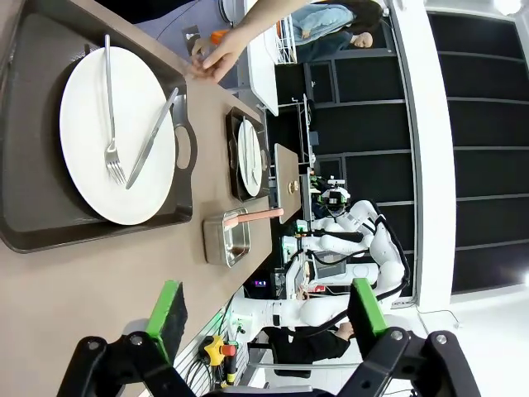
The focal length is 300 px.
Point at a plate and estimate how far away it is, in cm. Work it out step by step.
Position in the image: (249, 149)
Edge pixels: (245, 119), (253, 196)
Size in pixels = √((253 − 245)² + (196 − 119)²) = 77 px
True size ≈ 25.7 cm
Depth = focal length × true size ÷ size in pixels = 300 × 25.7 ÷ 77 = 100.1 cm
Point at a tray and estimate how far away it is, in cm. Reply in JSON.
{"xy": [45, 214], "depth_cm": 26.7}
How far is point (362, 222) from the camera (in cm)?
136.4
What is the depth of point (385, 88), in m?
4.024
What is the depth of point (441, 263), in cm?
387.3
